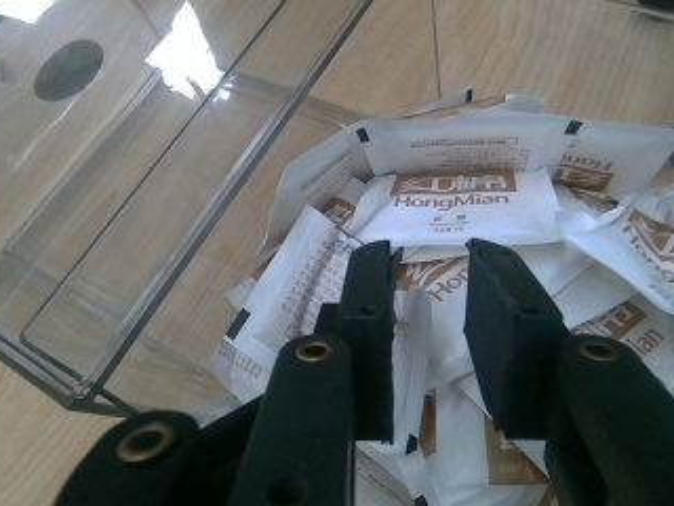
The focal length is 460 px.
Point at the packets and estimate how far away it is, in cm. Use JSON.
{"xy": [453, 195], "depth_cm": 15.5}
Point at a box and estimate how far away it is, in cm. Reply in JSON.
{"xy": [62, 159], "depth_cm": 26.6}
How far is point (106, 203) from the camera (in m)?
0.248
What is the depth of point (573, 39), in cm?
24.5
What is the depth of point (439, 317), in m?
0.131
